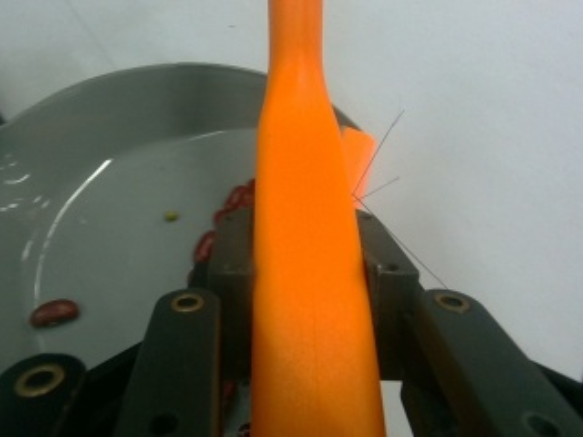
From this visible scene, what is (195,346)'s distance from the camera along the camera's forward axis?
0.192 ft

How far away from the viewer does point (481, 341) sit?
63 millimetres

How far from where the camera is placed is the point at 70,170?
0.589 ft

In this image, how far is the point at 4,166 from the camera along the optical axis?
0.527 feet

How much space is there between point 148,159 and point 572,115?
216 mm

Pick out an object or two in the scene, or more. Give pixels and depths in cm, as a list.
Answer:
- dustpan (84, 210): 17.9 cm
- orange brush (306, 210): 8.9 cm

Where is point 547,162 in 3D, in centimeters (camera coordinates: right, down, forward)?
(11.9, -2.6, 19.4)

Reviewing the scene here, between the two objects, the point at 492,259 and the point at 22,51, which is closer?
the point at 492,259

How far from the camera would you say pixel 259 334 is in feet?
0.247

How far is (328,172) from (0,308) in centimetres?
13.8

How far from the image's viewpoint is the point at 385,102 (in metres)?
0.216

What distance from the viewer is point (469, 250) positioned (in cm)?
16.8

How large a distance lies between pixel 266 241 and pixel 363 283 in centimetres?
2.2

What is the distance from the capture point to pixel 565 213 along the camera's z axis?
17.8cm

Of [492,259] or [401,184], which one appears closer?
[492,259]

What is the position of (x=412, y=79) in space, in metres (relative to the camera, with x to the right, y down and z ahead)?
(0.067, -0.078, 0.226)

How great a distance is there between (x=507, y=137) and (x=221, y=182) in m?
0.142

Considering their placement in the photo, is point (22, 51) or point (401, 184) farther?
point (22, 51)
